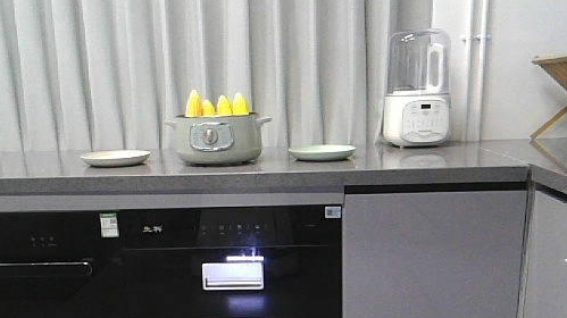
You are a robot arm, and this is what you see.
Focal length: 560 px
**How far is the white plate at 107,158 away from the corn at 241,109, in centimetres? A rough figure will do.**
The distance is about 41 cm.

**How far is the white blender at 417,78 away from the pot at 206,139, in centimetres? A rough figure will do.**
The distance is about 78 cm.

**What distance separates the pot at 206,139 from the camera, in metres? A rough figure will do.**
Close to 1.51 m.

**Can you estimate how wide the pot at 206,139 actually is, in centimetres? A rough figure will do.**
13 cm wide.

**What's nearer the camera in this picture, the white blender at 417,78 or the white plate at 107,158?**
The nearer one is the white plate.

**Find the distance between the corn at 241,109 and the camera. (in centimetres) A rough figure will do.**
The camera is 165 cm from the corn at 241,109.

